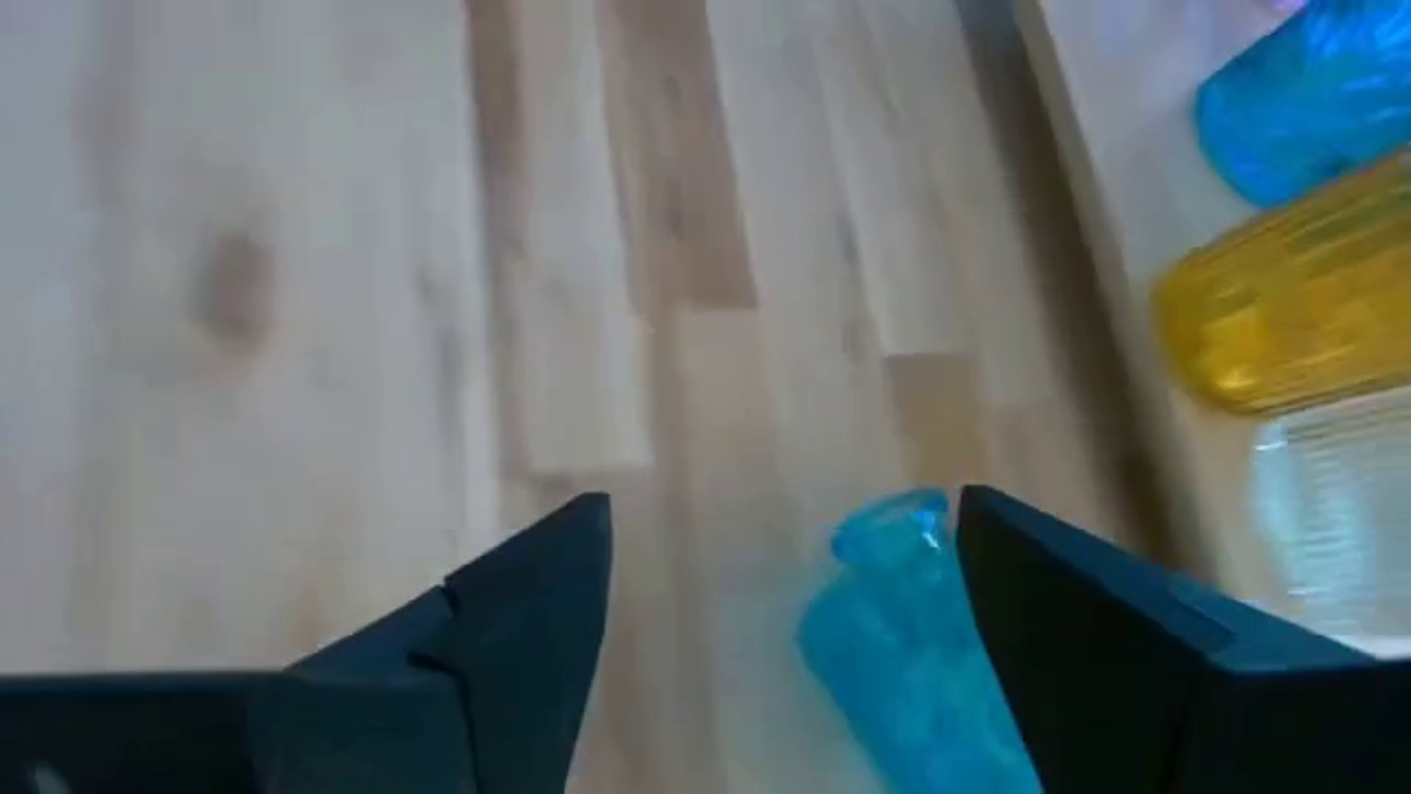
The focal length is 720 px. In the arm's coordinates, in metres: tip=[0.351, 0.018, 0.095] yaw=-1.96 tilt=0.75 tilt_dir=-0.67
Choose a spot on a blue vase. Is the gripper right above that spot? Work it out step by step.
Blue vase: pixel (1306, 102)
Where the gripper would land: (662, 589)
Gap right in the image ≈ 0.206 m
Gap up in the image ≈ 0.161 m
Image right, in the arm's axes = (cos(yaw), sin(yaw)) = (cos(-1.96), sin(-1.96)) = (-0.379, -0.925)
Image up, in the arm's axes = (-sin(yaw), cos(yaw)) = (0.925, -0.379)
Move = gap right × image right + gap up × image up = 0.206 × (-0.379, -0.925) + 0.161 × (0.925, -0.379) = (0.071, -0.252) m
New position = tip + move = (0.351, 0.018) + (0.071, -0.252) = (0.422, -0.234) m
Length of the move = √(0.071² + (-0.252)²) = 0.262 m
Lined up (within 0.02 m)? 0.262 ≥ 0.02, so no
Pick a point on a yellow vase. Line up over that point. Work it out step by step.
Yellow vase: pixel (1286, 298)
Where the gripper would land: (662, 589)
Gap right in the image ≈ 0.162 m
Gap up in the image ≈ 0.077 m
Image right, in the arm's axes = (cos(yaw), sin(yaw)) = (cos(-1.96), sin(-1.96)) = (-0.379, -0.925)
Image up, in the arm's axes = (-sin(yaw), cos(yaw)) = (0.925, -0.379)
Move = gap right × image right + gap up × image up = 0.162 × (-0.379, -0.925) + 0.077 × (0.925, -0.379) = (0.010, -0.179) m
New position = tip + move = (0.351, 0.018) + (0.010, -0.179) = (0.361, -0.161) m
Length of the move = √(0.010² + (-0.179)²) = 0.179 m
Lined up to begin with (within 0.02 m)? 0.179 ≥ 0.02, so no
